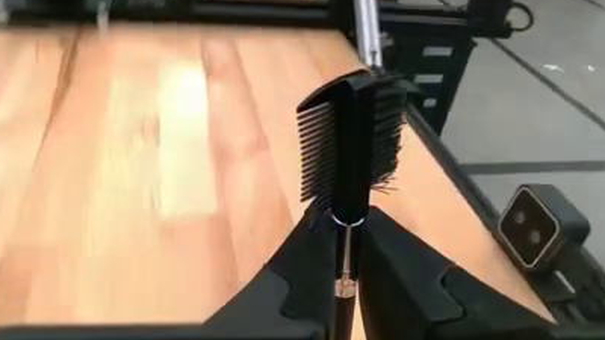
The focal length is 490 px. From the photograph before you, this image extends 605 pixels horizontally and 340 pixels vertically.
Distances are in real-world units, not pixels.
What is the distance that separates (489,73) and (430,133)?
268.6cm

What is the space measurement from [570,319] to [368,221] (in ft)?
0.953

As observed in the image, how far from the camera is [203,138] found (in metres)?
0.434

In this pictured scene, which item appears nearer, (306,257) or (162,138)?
(306,257)

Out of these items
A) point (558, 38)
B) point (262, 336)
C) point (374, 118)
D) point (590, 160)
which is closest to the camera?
point (262, 336)

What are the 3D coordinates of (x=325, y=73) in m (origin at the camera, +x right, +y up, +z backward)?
(0.028, 0.115, -0.575)

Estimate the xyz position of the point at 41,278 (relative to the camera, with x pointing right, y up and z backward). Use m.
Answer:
(-0.156, -0.065, -0.295)

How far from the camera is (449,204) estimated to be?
40.5 cm

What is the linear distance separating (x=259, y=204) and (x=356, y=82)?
28.5 centimetres

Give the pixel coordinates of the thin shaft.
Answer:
[345, 277]

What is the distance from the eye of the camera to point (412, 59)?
2.411ft

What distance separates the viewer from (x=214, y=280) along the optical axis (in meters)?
0.311

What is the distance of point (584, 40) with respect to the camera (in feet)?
12.273

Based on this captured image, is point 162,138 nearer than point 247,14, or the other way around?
point 162,138

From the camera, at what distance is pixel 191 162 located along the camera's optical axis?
0.403 meters

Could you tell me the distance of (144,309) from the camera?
288mm

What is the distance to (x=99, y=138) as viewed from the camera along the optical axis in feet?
1.355

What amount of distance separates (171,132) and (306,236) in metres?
0.371
